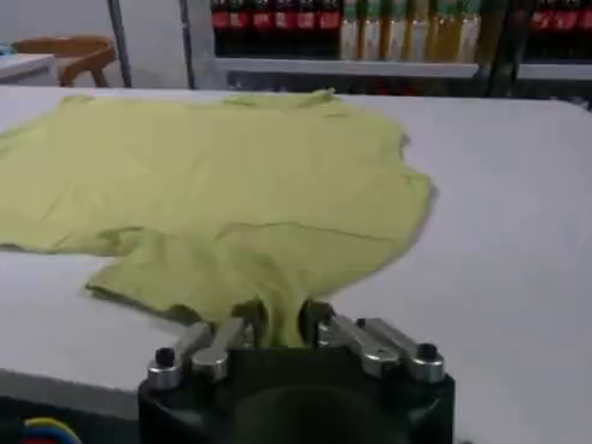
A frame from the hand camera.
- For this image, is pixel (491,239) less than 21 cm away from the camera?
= No
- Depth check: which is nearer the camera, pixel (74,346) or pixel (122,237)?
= pixel (74,346)
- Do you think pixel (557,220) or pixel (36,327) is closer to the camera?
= pixel (36,327)
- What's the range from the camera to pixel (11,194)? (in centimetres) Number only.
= 33.0
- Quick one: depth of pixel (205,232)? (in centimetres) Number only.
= 29.0
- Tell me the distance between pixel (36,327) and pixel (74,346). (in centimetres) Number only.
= 2.9
